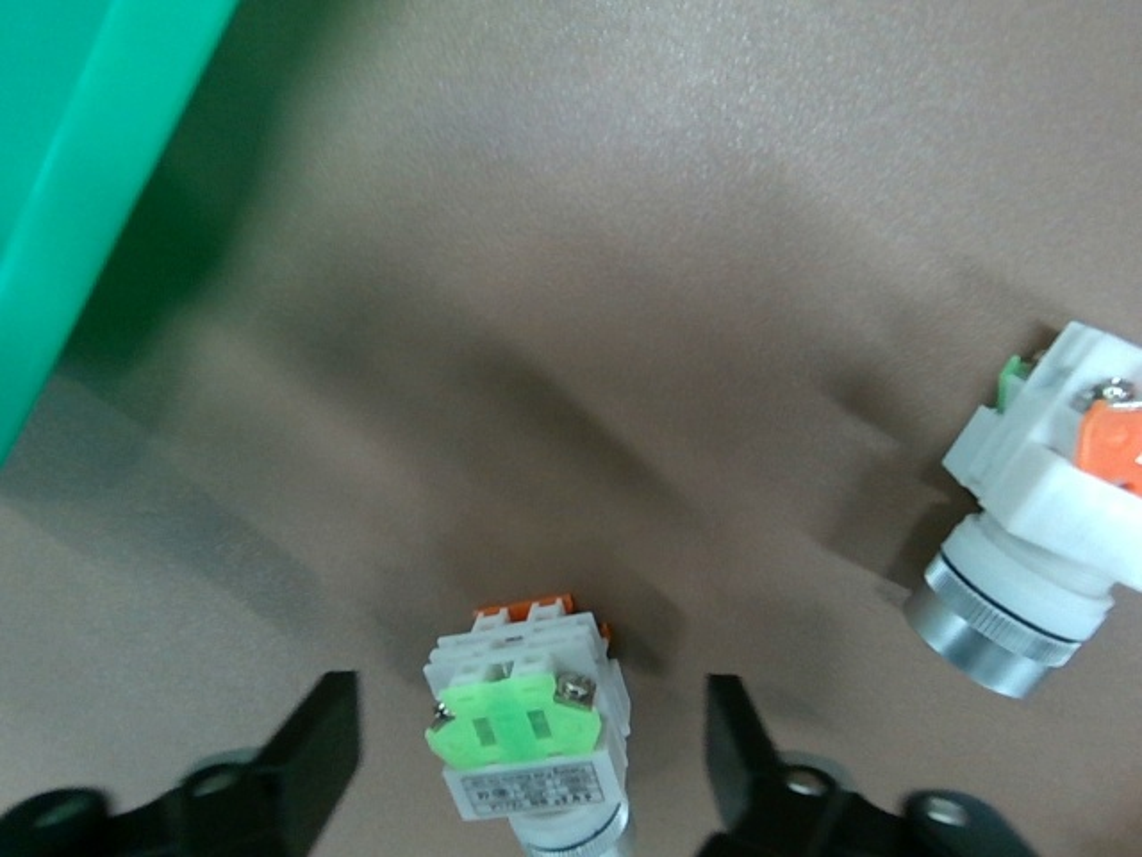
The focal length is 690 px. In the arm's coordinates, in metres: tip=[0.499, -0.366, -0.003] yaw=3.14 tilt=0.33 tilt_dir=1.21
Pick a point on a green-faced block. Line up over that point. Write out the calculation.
Green-faced block: pixel (525, 747)
Spot straight below the gripper: (533, 697)
Gap right in the image ≈ 0.001 m
Gap up in the image ≈ 0.002 m
Image right, in the arm's axes = (cos(yaw), sin(yaw)) = (cos(3.14), sin(3.14)) = (-1.000, 0.002)
Image up, in the arm's axes = (-sin(yaw), cos(yaw)) = (-0.002, -1.000)
Move = gap right × image right + gap up × image up = 0.001 × (-1.000, 0.002) + 0.002 × (-0.002, -1.000) = (-0.001, -0.002) m
Goal = tip + move = (0.499, -0.366) + (-0.001, -0.002) = (0.498, -0.368) m
Length of the move = √((-0.001)² + (-0.002)²) = 0.002 m
Lined up already (within 0.02 m)? 0.002 < 0.02, so yes
